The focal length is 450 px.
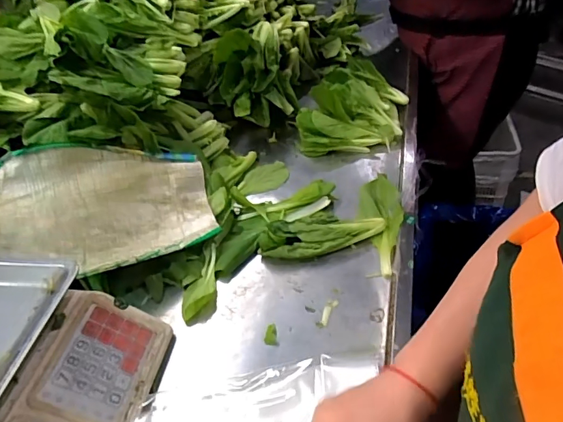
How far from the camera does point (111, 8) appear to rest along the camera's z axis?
0.732m

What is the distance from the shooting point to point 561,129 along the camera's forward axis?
206.5 cm

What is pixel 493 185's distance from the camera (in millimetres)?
1600

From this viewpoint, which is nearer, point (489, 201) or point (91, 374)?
point (91, 374)

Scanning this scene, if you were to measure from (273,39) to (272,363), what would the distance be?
59.2 centimetres

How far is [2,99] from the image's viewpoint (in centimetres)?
67.8

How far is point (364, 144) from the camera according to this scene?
76.4 centimetres

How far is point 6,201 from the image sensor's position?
635 mm

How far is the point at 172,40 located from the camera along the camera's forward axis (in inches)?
29.33

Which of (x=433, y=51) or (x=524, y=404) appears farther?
(x=433, y=51)

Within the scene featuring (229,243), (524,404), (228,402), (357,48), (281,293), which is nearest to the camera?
(524,404)

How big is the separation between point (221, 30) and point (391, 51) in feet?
1.408

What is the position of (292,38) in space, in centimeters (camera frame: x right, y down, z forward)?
(2.5, -34.0, 88.2)

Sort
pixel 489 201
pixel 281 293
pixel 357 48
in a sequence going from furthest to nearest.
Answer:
pixel 489 201 → pixel 357 48 → pixel 281 293

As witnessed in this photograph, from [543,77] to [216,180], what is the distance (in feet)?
7.030

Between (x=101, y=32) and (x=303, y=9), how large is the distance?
0.442m

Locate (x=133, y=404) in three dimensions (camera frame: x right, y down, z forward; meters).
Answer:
(-0.141, 0.189, 0.471)

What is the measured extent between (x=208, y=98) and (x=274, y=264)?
0.345 meters

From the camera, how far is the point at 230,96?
0.786m

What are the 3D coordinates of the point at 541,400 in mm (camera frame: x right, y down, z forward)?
(123, 90, 197)

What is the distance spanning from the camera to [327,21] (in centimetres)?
103.6

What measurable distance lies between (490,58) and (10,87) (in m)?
0.847

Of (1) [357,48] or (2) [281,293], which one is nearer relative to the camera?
(2) [281,293]
